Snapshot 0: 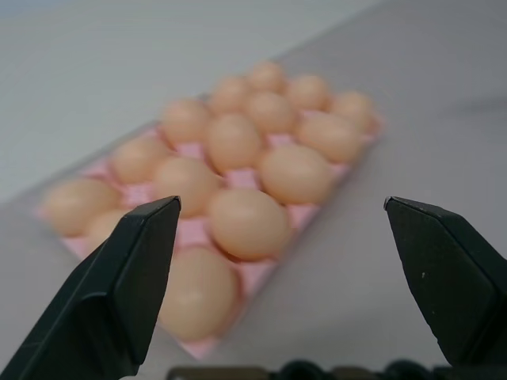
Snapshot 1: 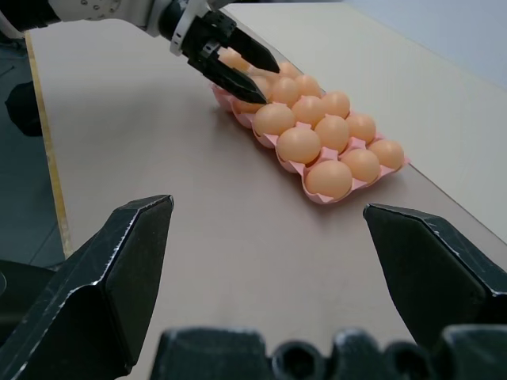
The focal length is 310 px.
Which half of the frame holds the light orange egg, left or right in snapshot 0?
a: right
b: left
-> b: left
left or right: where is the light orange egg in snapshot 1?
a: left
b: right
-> b: right
